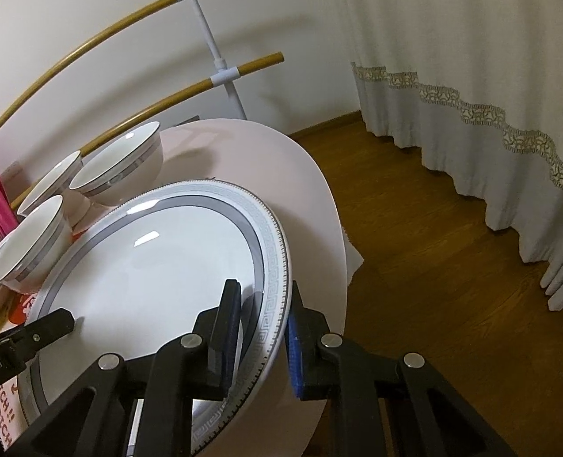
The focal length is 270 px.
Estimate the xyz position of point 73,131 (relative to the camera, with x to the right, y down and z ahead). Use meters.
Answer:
(-1.213, -0.568, 1.175)

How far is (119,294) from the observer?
0.533 ft

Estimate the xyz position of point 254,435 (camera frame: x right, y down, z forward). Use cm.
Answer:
(-0.9, 9.1, 9.3)

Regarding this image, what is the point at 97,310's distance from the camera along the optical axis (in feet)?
0.514

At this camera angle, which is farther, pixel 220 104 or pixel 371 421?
pixel 220 104

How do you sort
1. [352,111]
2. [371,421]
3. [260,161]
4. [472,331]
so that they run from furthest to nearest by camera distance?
[352,111] > [472,331] > [260,161] > [371,421]

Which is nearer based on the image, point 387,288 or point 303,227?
point 303,227

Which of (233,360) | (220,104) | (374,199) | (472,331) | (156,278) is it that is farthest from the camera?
(220,104)

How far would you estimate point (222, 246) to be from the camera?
6.18 inches

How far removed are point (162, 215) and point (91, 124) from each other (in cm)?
154.0

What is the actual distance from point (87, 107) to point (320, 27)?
1442mm

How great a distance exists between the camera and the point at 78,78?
1016 mm

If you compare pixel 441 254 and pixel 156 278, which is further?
pixel 441 254

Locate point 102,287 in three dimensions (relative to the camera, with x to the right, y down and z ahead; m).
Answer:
(-0.134, 0.046, 0.170)

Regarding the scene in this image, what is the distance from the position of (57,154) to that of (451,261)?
2.098 m

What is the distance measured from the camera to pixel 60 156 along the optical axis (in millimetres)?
1225

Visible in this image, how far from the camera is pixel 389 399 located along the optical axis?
6.6cm

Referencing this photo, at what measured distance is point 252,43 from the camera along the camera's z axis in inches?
49.39

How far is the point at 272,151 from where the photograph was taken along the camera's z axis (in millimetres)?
249

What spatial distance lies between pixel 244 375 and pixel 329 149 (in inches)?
59.86

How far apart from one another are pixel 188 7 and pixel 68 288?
59.11 inches

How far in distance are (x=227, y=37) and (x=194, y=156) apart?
4.373ft

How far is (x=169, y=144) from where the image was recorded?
0.346m
